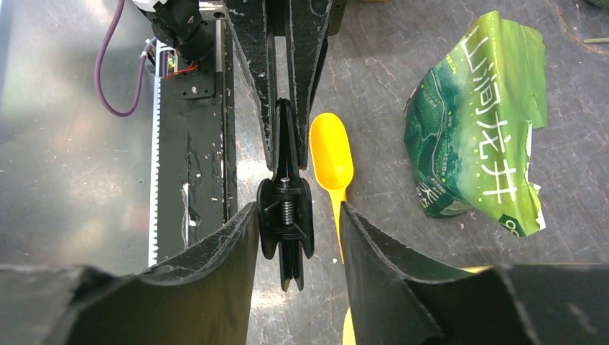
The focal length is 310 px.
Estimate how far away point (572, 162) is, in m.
0.485
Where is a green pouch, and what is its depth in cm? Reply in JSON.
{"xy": [476, 107], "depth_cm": 34.5}
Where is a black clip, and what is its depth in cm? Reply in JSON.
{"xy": [284, 193], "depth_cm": 14.4}
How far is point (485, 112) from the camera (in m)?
0.335
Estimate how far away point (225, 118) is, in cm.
55.0
